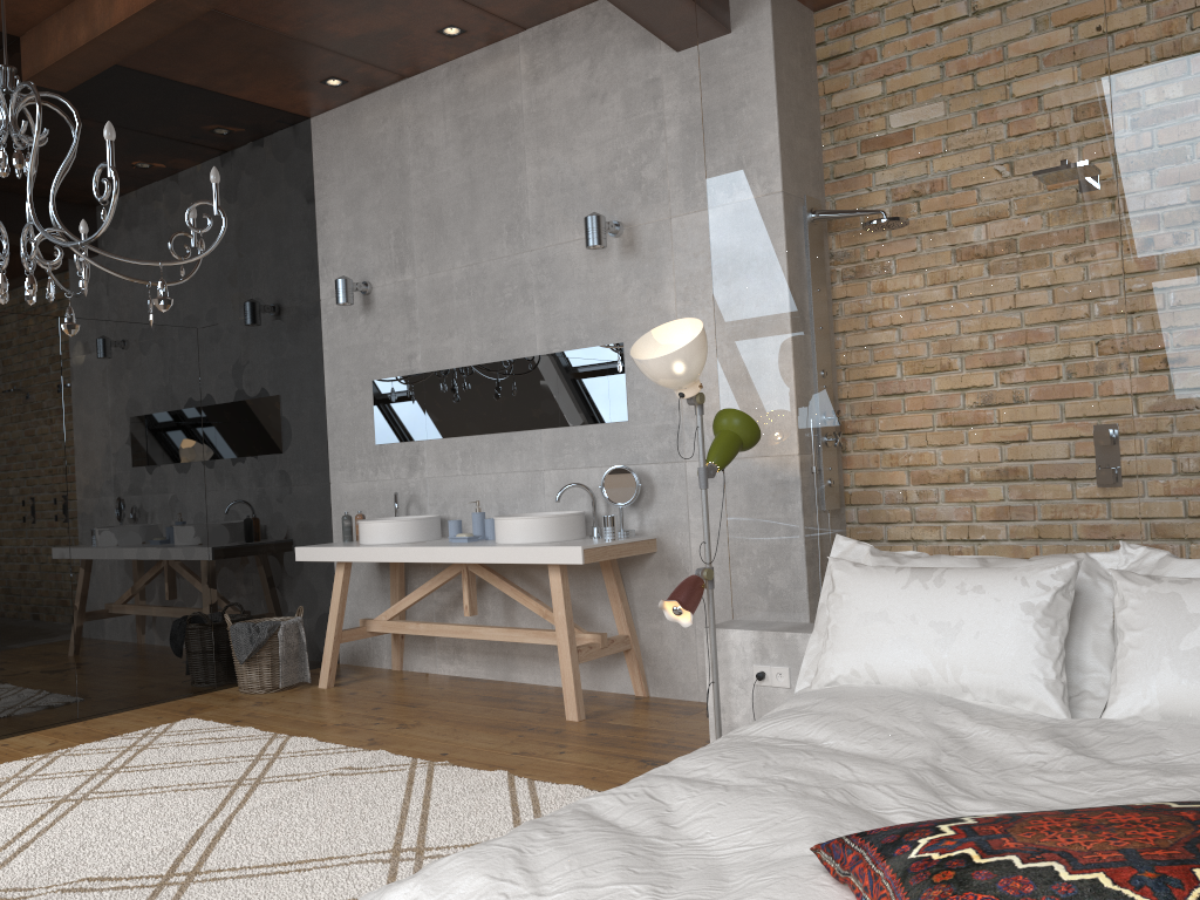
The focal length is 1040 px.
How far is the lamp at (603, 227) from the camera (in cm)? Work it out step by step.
Edges: (584, 230), (621, 230)
Real size: about 17.6 cm
Apparent size = 621 - 584 = 37 px
Depth = focal length * real size / apparent size = 1040 * 17.6 / 37 = 494.7 cm
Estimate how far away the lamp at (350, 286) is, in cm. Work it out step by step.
Edges: (334, 289), (371, 289)
Real size: about 21.5 cm
Apparent size = 371 - 334 = 37 px
Depth = focal length * real size / apparent size = 1040 * 21.5 / 37 = 604.3 cm
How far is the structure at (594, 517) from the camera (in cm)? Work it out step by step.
Edges: (556, 494), (600, 539)
Real size: about 30.4 cm
Apparent size = sqrt((600 - 556)^2 + (539 - 494)^2) = 63 px
Depth = focal length * real size / apparent size = 1040 * 30.4 / 63 = 501.8 cm
